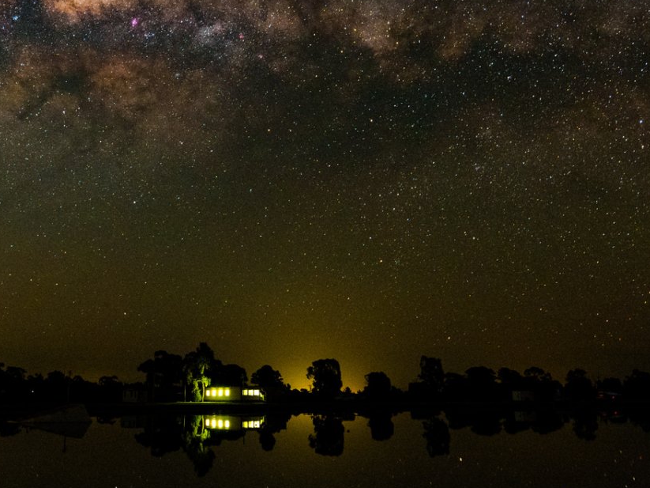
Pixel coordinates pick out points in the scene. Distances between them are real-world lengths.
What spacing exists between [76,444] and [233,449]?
9.67 m

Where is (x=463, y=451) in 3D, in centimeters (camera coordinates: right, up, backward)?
(766, -1184, -4527)

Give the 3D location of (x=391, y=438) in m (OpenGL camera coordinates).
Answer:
(4.40, -13.71, -55.02)

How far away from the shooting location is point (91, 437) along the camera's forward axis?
49324 mm

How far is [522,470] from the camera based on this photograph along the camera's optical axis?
118 feet

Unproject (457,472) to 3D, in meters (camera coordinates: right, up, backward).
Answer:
(5.66, -10.08, -34.95)

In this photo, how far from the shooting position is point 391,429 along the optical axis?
65.2 meters

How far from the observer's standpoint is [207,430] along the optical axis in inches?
2315

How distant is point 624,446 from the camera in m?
50.3

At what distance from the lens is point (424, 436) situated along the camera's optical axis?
57.8 m

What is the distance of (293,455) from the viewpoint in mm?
41607

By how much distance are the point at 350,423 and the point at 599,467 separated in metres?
38.5

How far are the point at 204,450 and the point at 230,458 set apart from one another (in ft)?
13.0

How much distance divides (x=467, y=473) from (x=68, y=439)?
26.0 metres

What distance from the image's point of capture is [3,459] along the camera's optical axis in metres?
36.5

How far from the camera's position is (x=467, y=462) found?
39.3 meters
